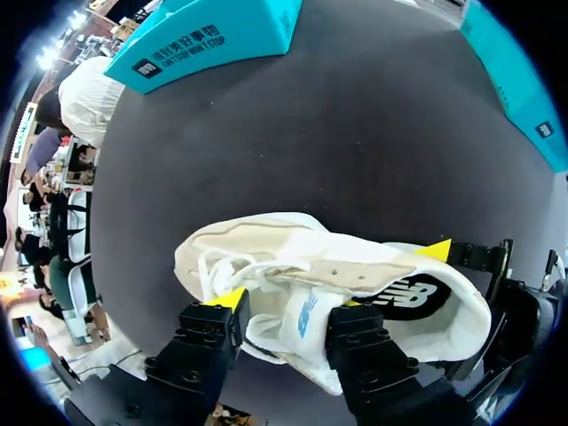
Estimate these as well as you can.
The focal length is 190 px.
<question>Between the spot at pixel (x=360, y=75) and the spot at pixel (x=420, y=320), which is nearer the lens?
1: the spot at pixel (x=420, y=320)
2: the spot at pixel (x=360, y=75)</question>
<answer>1</answer>
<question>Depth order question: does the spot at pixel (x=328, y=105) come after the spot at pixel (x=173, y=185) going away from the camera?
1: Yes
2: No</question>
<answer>2</answer>
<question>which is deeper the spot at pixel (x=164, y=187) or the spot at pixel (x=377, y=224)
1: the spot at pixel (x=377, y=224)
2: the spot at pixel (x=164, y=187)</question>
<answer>2</answer>
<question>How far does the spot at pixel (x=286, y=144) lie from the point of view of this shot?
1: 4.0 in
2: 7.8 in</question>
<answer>2</answer>
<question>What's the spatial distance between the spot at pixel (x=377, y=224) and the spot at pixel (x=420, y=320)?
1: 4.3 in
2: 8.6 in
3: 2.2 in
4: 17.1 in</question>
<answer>1</answer>
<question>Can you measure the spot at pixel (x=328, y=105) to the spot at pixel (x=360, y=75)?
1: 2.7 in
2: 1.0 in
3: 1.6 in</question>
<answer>1</answer>
